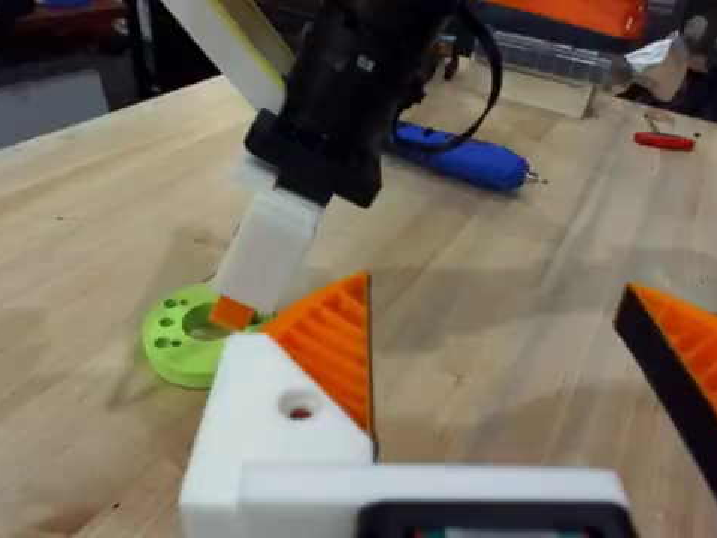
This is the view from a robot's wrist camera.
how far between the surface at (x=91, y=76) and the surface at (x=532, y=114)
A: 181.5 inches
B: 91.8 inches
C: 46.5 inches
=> C: 46.5 inches
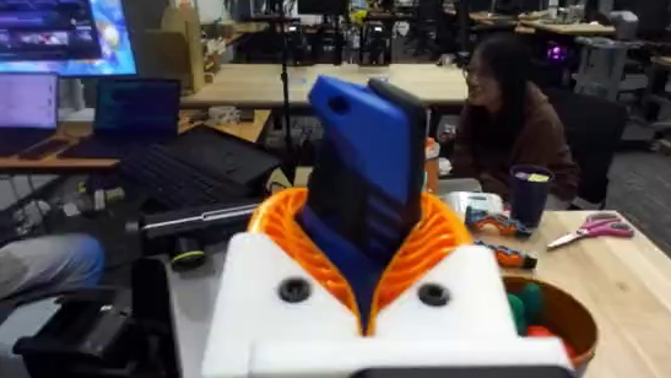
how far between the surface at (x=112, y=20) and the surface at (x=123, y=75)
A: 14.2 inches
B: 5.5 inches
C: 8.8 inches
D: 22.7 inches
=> C: 8.8 inches
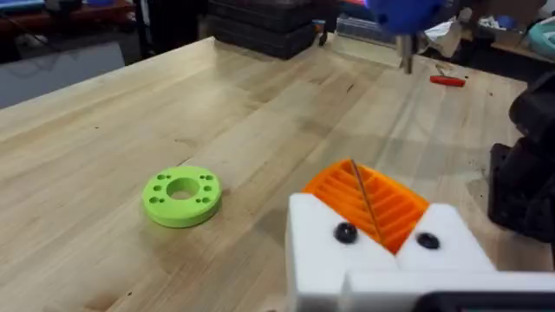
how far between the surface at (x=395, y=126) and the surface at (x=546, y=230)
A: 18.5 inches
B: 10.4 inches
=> B: 10.4 inches
